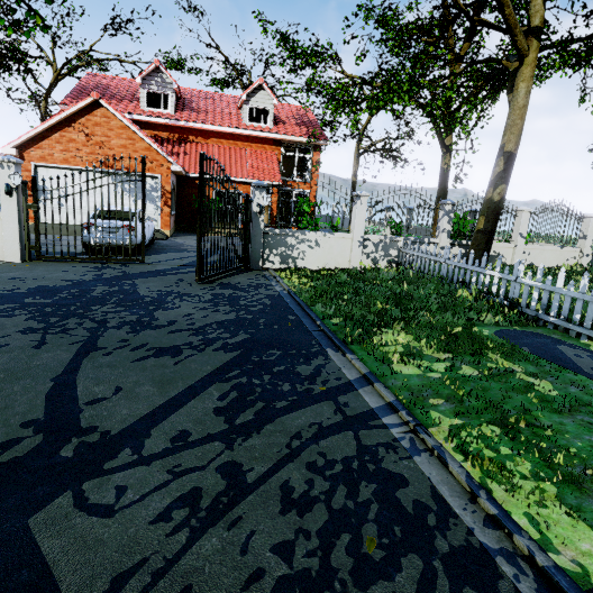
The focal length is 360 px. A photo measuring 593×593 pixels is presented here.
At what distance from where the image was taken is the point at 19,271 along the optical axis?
839cm

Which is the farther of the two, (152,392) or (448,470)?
(152,392)

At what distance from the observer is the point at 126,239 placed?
434 inches

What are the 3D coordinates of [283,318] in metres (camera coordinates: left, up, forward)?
(0.23, -0.37, 6.50)

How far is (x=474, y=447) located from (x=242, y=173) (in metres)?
20.4

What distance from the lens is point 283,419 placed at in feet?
11.4

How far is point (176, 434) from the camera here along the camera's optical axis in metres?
3.16

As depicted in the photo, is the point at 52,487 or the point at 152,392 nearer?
the point at 52,487

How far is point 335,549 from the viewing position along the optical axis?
2241mm

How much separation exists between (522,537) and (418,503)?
64 centimetres

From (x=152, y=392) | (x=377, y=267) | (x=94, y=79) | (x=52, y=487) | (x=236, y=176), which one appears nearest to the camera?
(x=52, y=487)

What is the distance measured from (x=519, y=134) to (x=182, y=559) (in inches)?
517

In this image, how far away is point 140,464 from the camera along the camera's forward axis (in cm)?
280

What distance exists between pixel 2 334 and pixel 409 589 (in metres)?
5.44

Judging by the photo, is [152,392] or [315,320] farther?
[315,320]

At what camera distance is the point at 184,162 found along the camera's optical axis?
20.5 meters

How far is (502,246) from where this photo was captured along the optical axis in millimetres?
13166

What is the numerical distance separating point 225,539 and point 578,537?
7.51 ft

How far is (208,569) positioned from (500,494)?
2.13 m

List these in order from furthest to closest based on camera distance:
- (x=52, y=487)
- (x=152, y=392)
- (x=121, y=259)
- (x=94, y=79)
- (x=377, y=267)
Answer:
(x=94, y=79) → (x=377, y=267) → (x=121, y=259) → (x=152, y=392) → (x=52, y=487)

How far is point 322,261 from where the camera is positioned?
38.1 feet

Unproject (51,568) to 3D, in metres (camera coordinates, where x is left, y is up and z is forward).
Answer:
(1.29, -1.43, 2.03)

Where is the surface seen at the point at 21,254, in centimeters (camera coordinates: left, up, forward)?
(710, 113, 939)
